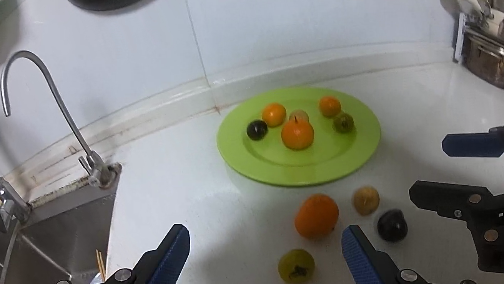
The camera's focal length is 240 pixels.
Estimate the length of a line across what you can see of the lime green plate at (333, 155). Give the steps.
Actual span ≈ 21.3 cm
Edges: (217, 136), (380, 136)
Apparent span = 380 - 217 = 163 px
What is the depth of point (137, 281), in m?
0.07
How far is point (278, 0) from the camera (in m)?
0.33
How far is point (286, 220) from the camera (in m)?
0.23
